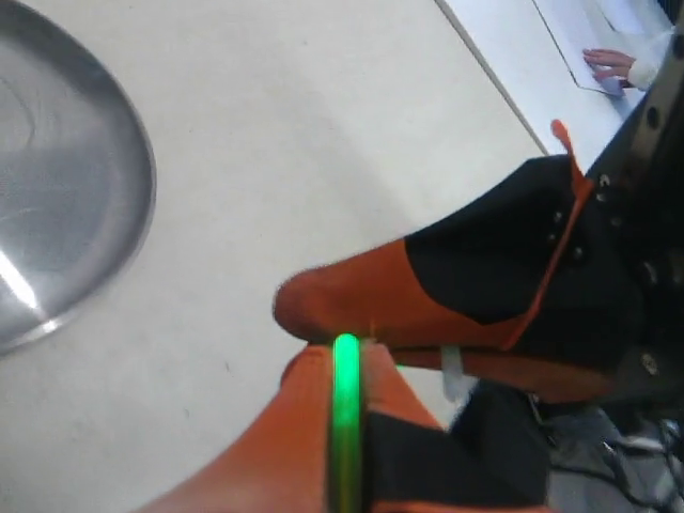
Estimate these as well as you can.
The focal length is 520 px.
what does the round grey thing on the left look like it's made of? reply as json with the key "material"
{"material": "metal"}

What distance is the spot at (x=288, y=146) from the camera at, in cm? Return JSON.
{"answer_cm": 49.2}

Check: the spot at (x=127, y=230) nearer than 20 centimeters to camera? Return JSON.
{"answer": false}

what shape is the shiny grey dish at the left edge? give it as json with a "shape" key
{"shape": "round"}

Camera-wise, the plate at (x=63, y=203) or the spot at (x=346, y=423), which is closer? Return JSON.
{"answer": "spot at (x=346, y=423)"}

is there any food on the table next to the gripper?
no, there's no food on the table.

